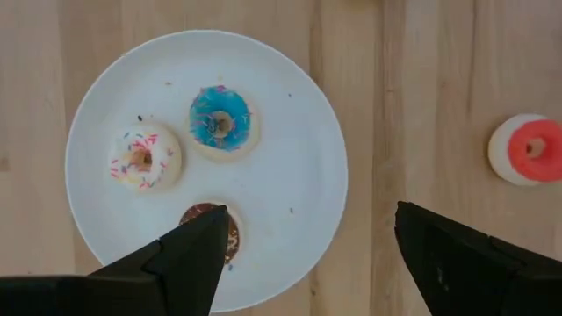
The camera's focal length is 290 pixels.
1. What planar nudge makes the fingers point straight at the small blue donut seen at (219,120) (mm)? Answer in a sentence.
Aligning the claw with the small blue donut seen at (219,120) in the tool frame takes 55 mm left and 14 mm up.
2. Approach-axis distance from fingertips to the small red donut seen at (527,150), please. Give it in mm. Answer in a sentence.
Projected onto the approach axis, the distance from the fingertips to the small red donut seen at (527,150) comes to 89 mm.
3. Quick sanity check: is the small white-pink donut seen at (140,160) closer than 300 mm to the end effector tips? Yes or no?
Yes.
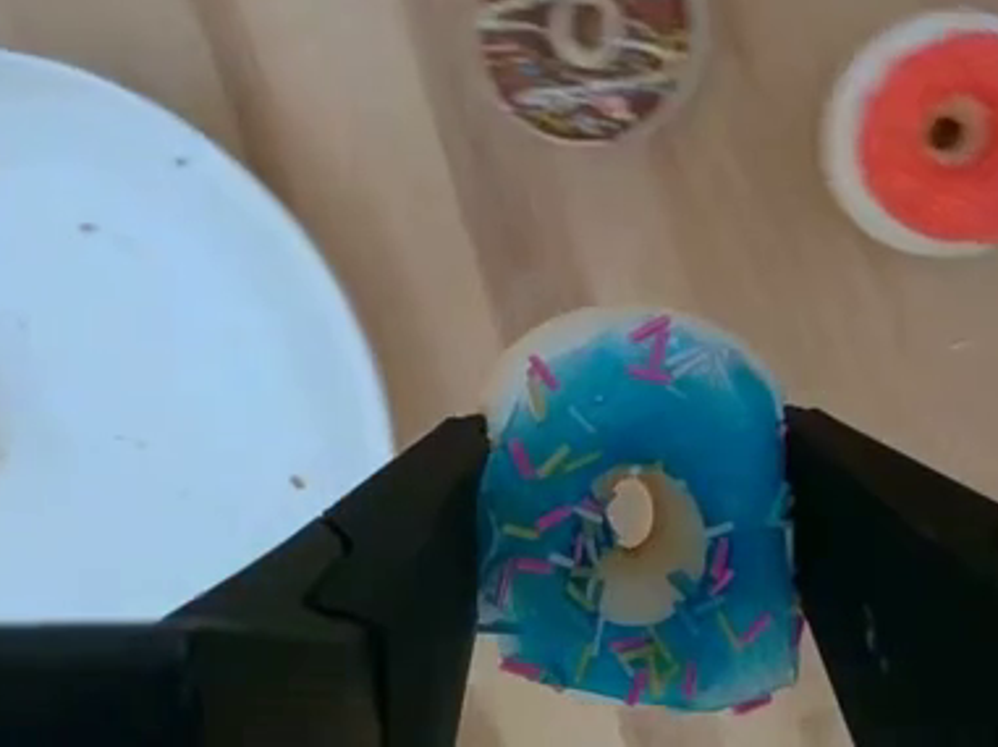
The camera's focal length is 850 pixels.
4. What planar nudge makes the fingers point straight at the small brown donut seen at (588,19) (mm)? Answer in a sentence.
Aligning the claw with the small brown donut seen at (588,19) in the tool frame takes 2 mm left and 47 mm up.
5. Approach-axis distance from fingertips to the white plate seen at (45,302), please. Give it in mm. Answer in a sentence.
Projected onto the approach axis, the distance from the fingertips to the white plate comes to 104 mm.
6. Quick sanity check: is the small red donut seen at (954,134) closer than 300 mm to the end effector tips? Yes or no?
Yes.
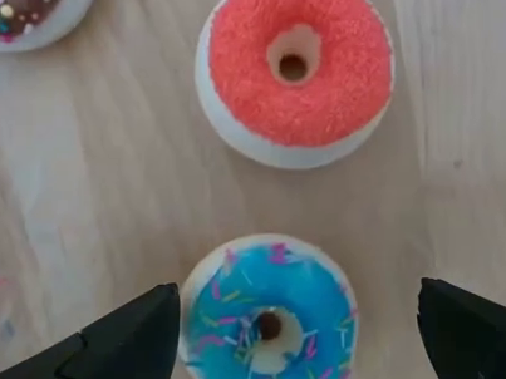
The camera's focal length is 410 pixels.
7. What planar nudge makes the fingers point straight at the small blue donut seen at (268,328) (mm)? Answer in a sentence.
Aligning the claw with the small blue donut seen at (268,328) in the tool frame takes 7 mm left and 10 mm down.
